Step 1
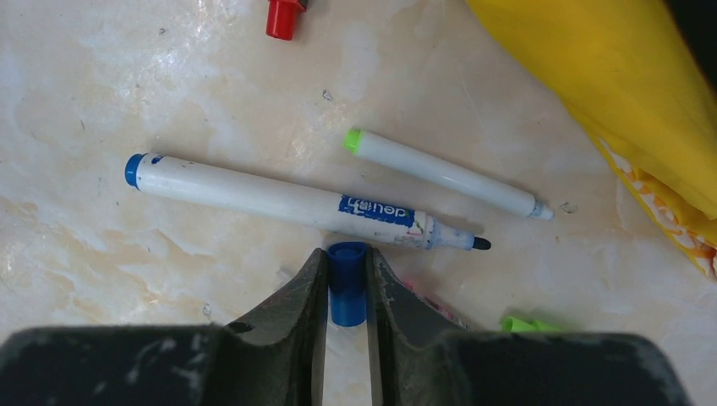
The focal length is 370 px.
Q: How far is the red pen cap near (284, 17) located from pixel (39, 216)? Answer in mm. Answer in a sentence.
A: A string stretched from the red pen cap near (284, 17) to pixel (39, 216) would measure 138 mm.
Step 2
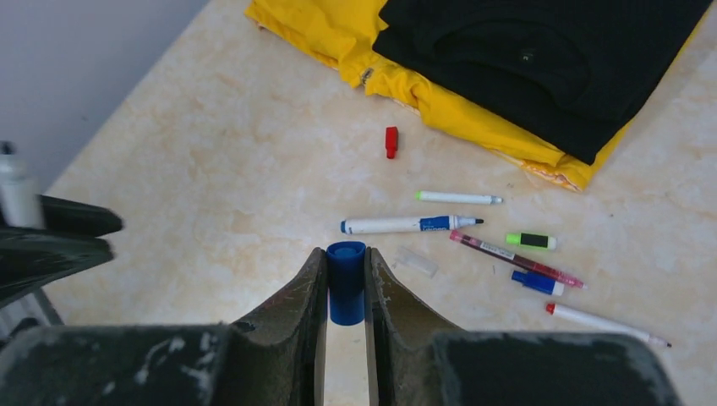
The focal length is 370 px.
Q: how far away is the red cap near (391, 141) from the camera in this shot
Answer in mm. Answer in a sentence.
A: Seen from the camera, the red cap near (391, 141) lies at a depth of 391 mm.
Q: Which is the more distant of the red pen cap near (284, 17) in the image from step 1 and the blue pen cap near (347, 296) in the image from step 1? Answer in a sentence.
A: Given the red pen cap near (284, 17) in the image from step 1 and the blue pen cap near (347, 296) in the image from step 1, the farther one from the lens is the blue pen cap.
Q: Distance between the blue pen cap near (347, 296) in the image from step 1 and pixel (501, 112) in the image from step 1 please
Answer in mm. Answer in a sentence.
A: As the crow flies, the blue pen cap near (347, 296) in the image from step 1 to pixel (501, 112) in the image from step 1 is 89 mm.
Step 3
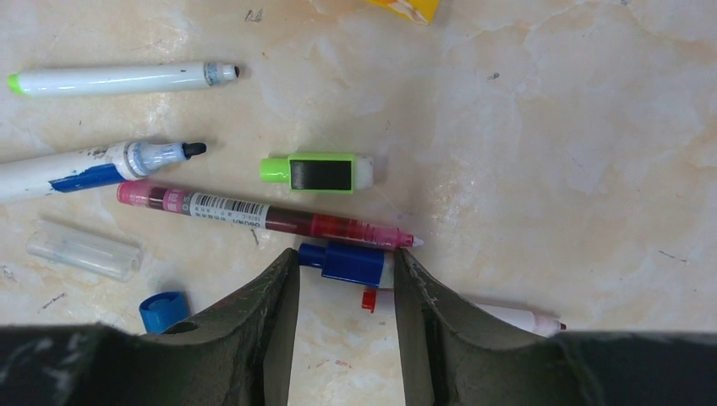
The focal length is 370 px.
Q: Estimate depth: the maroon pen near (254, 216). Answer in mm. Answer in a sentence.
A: From the lens, the maroon pen near (254, 216) is about 140 mm away.
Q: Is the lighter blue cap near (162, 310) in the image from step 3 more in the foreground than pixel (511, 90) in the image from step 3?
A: no
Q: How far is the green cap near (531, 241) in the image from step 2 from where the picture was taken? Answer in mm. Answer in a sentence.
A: The green cap near (531, 241) in the image from step 2 sits 318 mm from the camera.
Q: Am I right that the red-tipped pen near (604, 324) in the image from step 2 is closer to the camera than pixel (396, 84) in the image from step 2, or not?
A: yes
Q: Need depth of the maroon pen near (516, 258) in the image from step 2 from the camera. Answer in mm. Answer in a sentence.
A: The distance from the camera to the maroon pen near (516, 258) in the image from step 2 comes out to 320 mm.
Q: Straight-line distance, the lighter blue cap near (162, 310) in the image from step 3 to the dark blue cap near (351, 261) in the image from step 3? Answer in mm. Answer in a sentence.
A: In the real scene, the lighter blue cap near (162, 310) in the image from step 3 and the dark blue cap near (351, 261) in the image from step 3 are separated by 82 mm, point to point.
